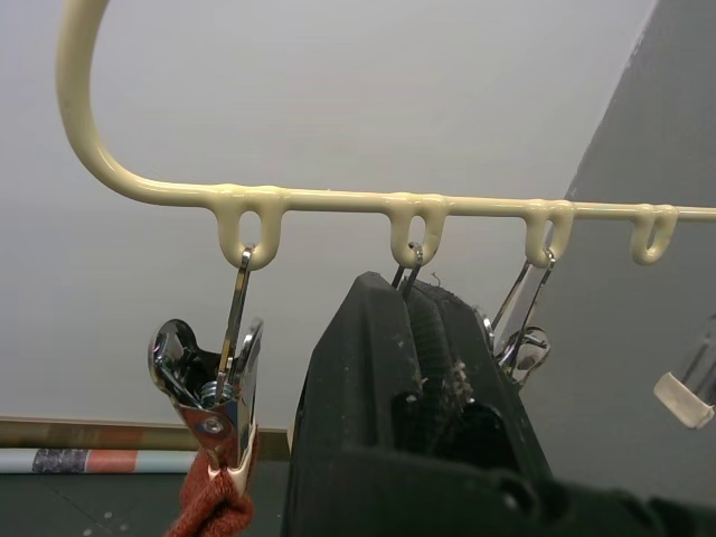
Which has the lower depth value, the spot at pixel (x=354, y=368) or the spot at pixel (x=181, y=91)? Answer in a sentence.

The nearer one is the spot at pixel (x=354, y=368).

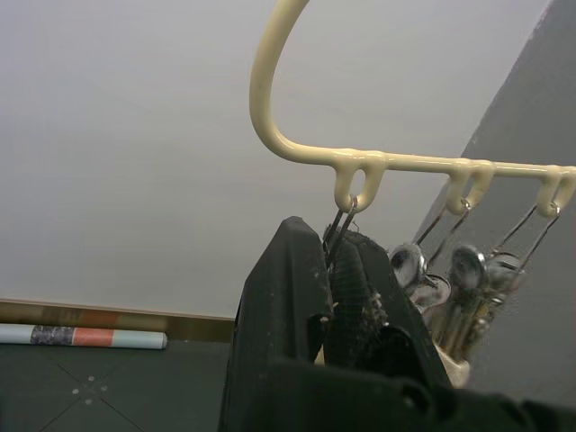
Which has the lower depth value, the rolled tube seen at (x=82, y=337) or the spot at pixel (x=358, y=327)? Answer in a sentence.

The nearer one is the spot at pixel (x=358, y=327).

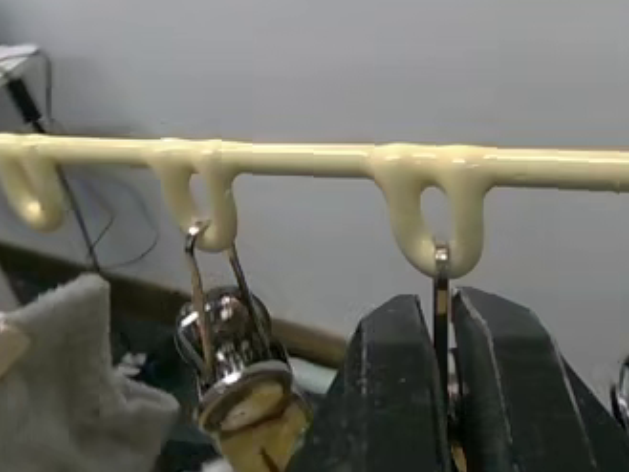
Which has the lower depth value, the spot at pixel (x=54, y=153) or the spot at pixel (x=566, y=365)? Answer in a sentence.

The nearer one is the spot at pixel (x=566, y=365).

